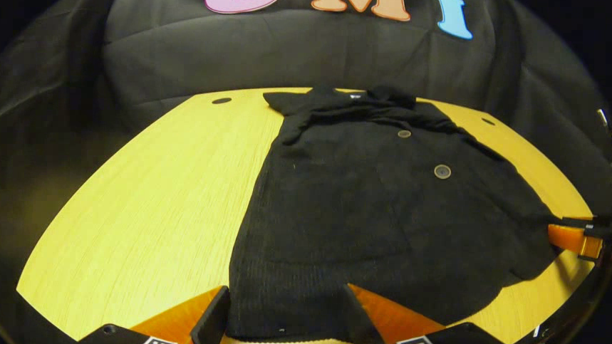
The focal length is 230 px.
Which is farther out, the spot at pixel (417,86) or the spot at pixel (258,251)?
Answer: the spot at pixel (417,86)
What is the direct line distance between the spot at pixel (122,226) and the spot at pixel (225,116)?
Answer: 12 in
Of the spot at pixel (183,342) and the spot at pixel (257,34), which one is farther from the camera?
Answer: the spot at pixel (257,34)
The spot at pixel (312,172) — depth?
Answer: 9 in
The spot at pixel (257,34) to the spot at pixel (258,251), how far?
Answer: 28 in
Which has the larger depth value, the spot at pixel (122,226) or the spot at pixel (225,116)?
Answer: the spot at pixel (225,116)
Distance of the spot at pixel (312,172) relative to the spot at pixel (417,86)?
Answer: 27 in
